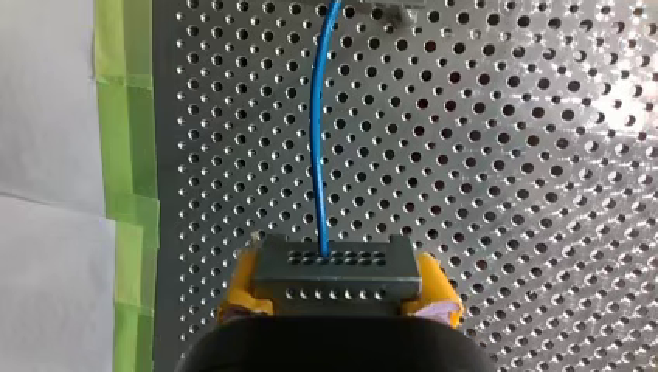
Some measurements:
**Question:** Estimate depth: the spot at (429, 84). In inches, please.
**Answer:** Close to 13.4 inches.

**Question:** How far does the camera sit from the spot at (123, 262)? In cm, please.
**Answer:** 42.6 centimeters.

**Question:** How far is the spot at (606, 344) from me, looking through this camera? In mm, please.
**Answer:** Approximately 366 millimeters.

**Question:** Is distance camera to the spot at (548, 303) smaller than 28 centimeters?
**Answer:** No.

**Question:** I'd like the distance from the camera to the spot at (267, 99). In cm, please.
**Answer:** Close to 36.4 centimeters.

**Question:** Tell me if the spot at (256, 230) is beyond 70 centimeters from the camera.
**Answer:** No.

